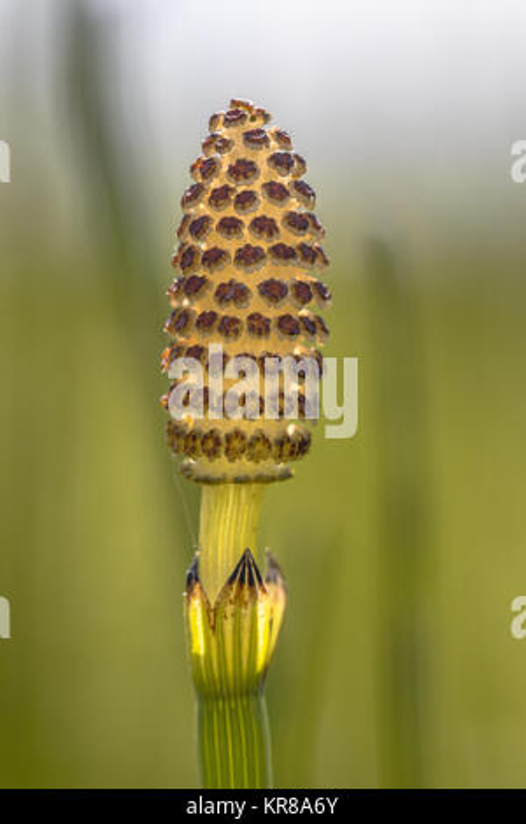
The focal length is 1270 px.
From where the picture was taken, pixel <248, 263> is about 79 mm away.
From where the picture was taken, the horsetail cone located at <246, 426> is about 82 mm away.
From where the picture was taken, pixel <274, 433> is about 83 mm away.
From where the picture was taken, pixel <242, 491> is about 86 mm away.
From where the picture was taken, pixel <197, 344> is about 80 mm away.
The horsetail cone located at <246, 426> and pixel <248, 263> sit about 11 mm from each other.
The distance from pixel <274, 433> to pixel <242, 491> is 6 mm.
